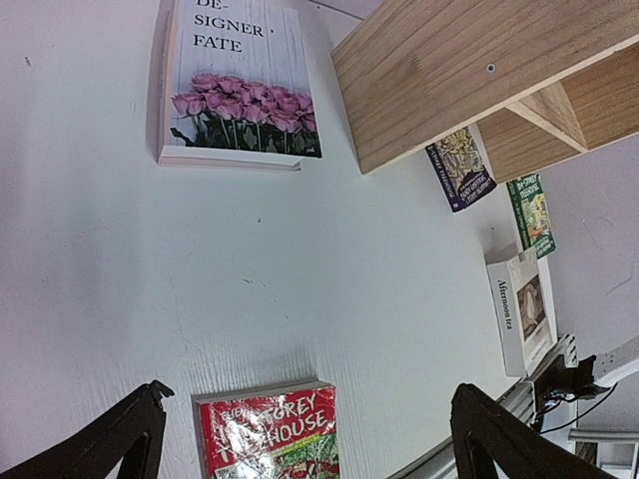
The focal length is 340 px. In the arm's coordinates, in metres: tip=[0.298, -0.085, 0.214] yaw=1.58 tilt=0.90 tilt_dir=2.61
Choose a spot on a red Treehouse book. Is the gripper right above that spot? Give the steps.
Red Treehouse book: pixel (270, 434)
Going straight down, the gripper lands at: (177, 356)
Gap right in the picture: about 0.080 m
Gap up in the picture: about -0.072 m
Picture right, in the arm's axes = (cos(yaw), sin(yaw)) = (cos(1.58), sin(1.58)) = (-0.009, 1.000)
Picture up, in the arm's axes = (-sin(yaw), cos(yaw)) = (-1.000, -0.009)
Move = gap right * picture right + gap up * picture up = 0.080 * (-0.009, 1.000) + (-0.072) * (-1.000, -0.009) = (0.071, 0.081) m
Goal = tip + move = (0.298, -0.085) + (0.071, 0.081) = (0.369, -0.004) m
Distance to move = sqrt(0.071^2 + 0.081^2) = 0.108 m
Lined up (within 0.02 m)? 0.108 >= 0.02, so no
